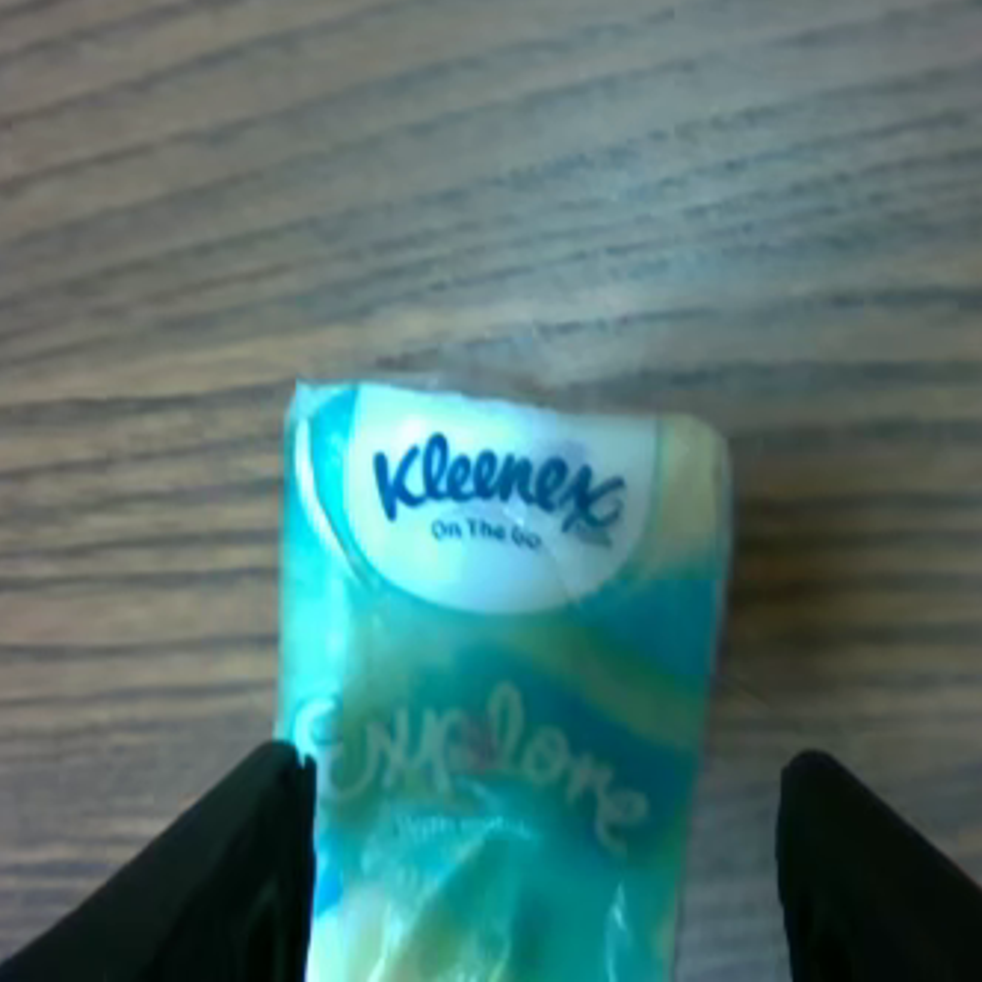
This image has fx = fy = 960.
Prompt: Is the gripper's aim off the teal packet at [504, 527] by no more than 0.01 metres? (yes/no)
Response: no

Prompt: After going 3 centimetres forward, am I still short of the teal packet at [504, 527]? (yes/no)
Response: no

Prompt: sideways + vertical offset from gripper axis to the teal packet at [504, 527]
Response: left by 0.007 metres, up by 0.023 metres

